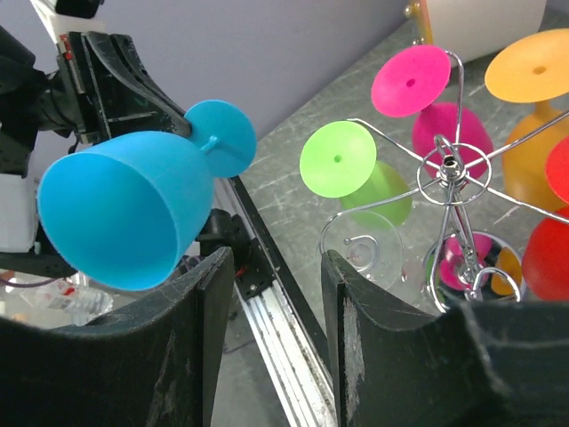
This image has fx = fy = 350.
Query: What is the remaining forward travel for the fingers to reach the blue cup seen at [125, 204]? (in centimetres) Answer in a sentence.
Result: The gripper's remaining advance to be level with the blue cup seen at [125, 204] is 5.6cm.
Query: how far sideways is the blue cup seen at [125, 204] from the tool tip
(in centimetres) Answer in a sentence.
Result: The sideways correction needed to align the end effector with the blue cup seen at [125, 204] is 9.8cm left.
